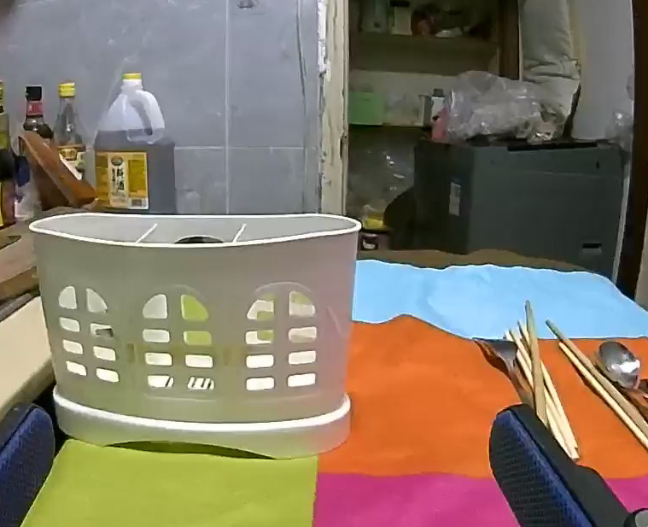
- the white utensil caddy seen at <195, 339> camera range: 0.263 m
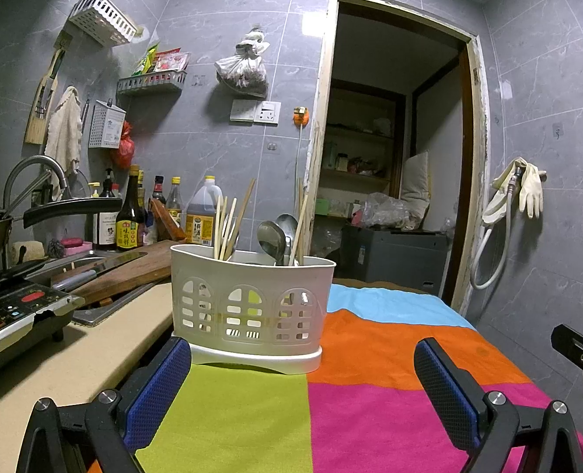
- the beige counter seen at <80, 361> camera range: 0.202 m
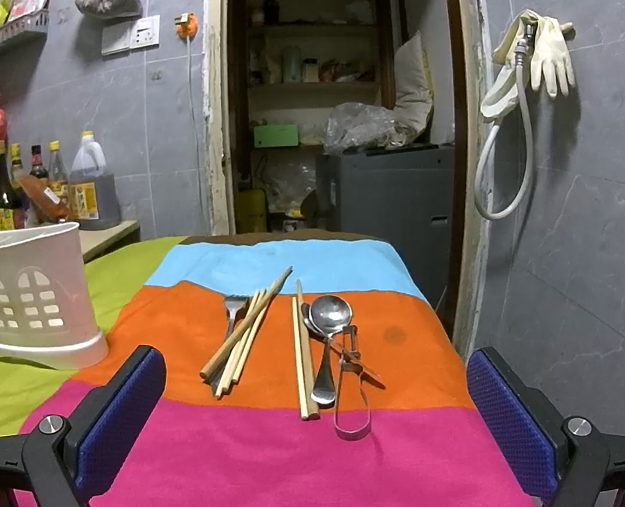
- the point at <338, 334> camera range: 0.340 m
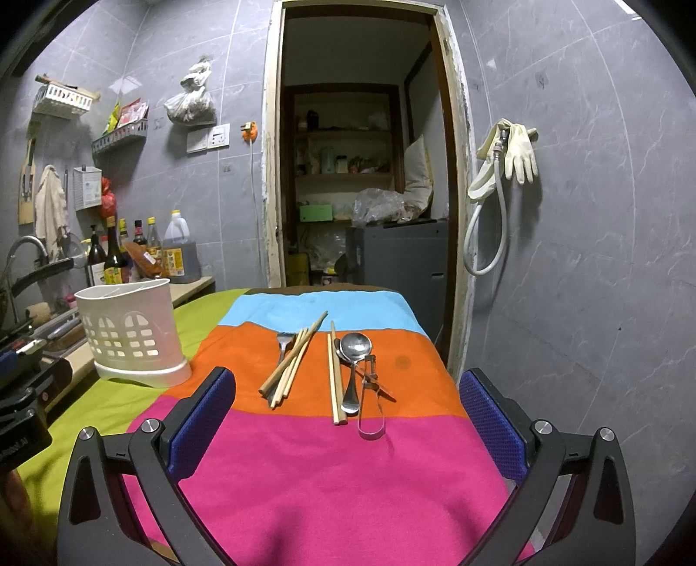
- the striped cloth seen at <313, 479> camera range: 0.166 m
